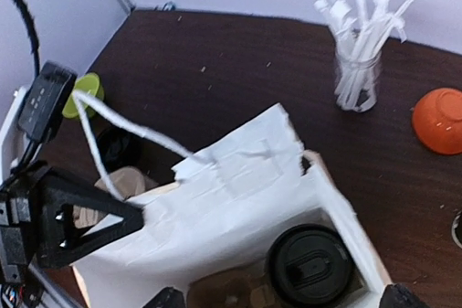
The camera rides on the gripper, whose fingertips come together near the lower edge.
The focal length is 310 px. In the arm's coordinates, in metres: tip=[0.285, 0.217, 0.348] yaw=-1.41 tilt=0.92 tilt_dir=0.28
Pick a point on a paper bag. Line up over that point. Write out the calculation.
Paper bag: pixel (215, 220)
Where the gripper would land: (315, 296)
Offset right in the image ≈ -0.075 m
Offset up in the image ≈ 0.064 m
Image right, in the arm's axes = (cos(yaw), sin(yaw)) = (cos(-1.41), sin(-1.41)) = (0.160, -0.987)
Image up, in the arm's axes = (-sin(yaw), cos(yaw)) = (0.987, 0.160)
Move = offset right * image right + offset up * image up = -0.075 * (0.160, -0.987) + 0.064 * (0.987, 0.160) = (0.051, 0.084) m
Goal = tip + move = (0.285, 0.217) + (0.051, 0.084) = (0.336, 0.301) m
Length of the move = sqrt(0.051^2 + 0.084^2) = 0.098 m
Lined up already (within 0.02 m)? 0.098 >= 0.02, so no
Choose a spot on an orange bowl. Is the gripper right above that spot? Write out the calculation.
Orange bowl: pixel (445, 118)
Where the gripper would land: (315, 296)
Offset right in the image ≈ 0.208 m
Offset up in the image ≈ 0.229 m
Image right, in the arm's axes = (cos(yaw), sin(yaw)) = (cos(-1.41), sin(-1.41)) = (0.160, -0.987)
Image up, in the arm's axes = (-sin(yaw), cos(yaw)) = (0.987, 0.160)
Move = offset right * image right + offset up * image up = 0.208 * (0.160, -0.987) + 0.229 * (0.987, 0.160) = (0.259, -0.169) m
Goal = tip + move = (0.285, 0.217) + (0.259, -0.169) = (0.544, 0.048) m
Length of the move = sqrt(0.259^2 + (-0.169)^2) = 0.309 m
Lined up (within 0.02 m)? 0.309 >= 0.02, so no
